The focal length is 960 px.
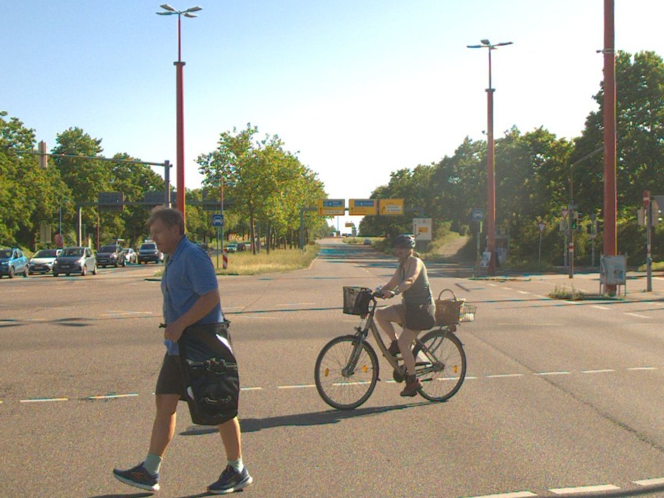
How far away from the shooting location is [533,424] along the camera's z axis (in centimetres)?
868

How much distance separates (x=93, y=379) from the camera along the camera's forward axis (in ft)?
37.8

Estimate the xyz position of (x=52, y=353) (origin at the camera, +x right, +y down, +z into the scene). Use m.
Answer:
(-4.04, 1.44, 13.90)

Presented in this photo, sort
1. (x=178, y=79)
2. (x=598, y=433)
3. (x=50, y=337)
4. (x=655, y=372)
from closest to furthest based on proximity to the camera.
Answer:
1. (x=598, y=433)
2. (x=655, y=372)
3. (x=50, y=337)
4. (x=178, y=79)

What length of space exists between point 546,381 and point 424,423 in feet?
10.5

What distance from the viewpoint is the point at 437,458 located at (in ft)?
23.6

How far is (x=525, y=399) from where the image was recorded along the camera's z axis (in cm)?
1018

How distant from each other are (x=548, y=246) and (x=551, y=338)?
6296 centimetres

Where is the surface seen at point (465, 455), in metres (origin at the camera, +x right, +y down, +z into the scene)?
(1.02, 1.51, 7.39)

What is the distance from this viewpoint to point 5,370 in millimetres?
12244

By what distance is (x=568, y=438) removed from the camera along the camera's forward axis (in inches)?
315

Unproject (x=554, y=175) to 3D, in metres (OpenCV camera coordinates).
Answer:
(16.89, -5.30, 73.28)

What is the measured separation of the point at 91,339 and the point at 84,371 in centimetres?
418

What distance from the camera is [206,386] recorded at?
5.93 meters

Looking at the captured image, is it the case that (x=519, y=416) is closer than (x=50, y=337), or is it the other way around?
(x=519, y=416)

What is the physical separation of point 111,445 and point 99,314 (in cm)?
1435

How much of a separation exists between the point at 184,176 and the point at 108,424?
131 feet

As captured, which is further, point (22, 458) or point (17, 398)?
point (17, 398)

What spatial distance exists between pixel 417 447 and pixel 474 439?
0.57m

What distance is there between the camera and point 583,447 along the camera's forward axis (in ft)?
25.7

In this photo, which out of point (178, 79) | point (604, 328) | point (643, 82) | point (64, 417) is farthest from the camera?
point (643, 82)

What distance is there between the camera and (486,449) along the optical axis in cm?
748

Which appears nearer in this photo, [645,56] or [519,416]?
[519,416]
